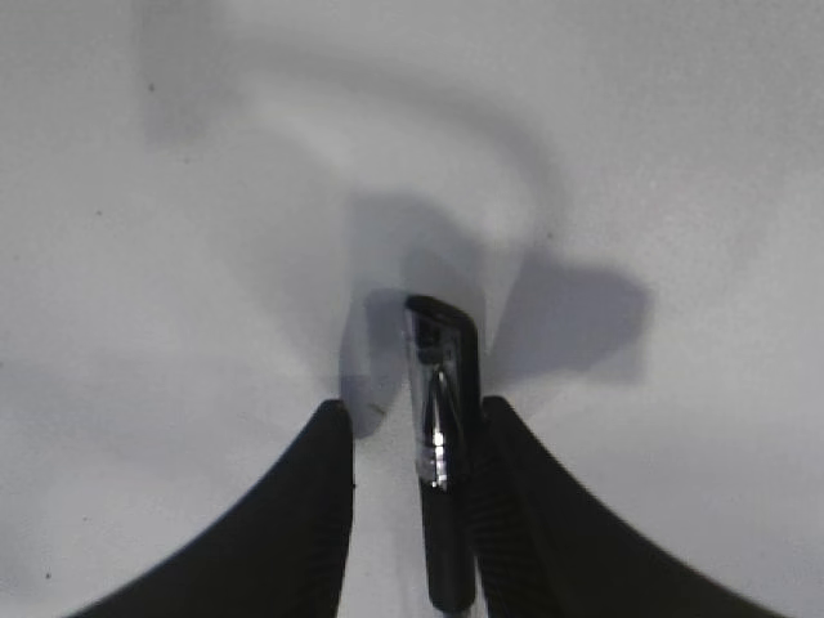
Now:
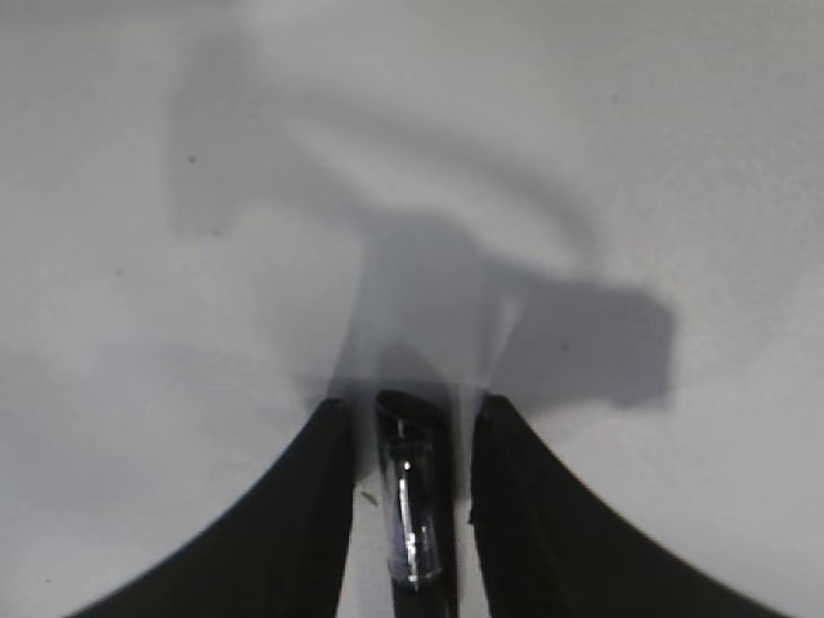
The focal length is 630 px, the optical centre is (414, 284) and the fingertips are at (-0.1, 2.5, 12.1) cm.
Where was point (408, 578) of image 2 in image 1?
[436, 478]
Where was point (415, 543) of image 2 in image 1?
[443, 445]
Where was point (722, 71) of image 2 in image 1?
out of view
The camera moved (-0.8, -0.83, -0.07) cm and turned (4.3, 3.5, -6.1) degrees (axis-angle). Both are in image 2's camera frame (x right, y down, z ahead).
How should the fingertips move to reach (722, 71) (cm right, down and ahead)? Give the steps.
Match in image 1: out of view, so can't triangulate
Estimated depth ≈ 10.4 cm
Right of the camera = (x − centre x) × depth ÷ focal length = (722 − 414) × 10.4 ÷ 630 = 5.1 cm
Down from the camera = (y − centre y) × depth ÷ focal length = (71 − 284) × 10.4 ÷ 630 = -3.5 cm
From the fingertips = (right, down, depth) − fingertips = (5.1, -3.5, 10.4) − (-0.1, 2.5, 12.1) = (5.2, -6.0, -1.7) cm
Between the fingers? no
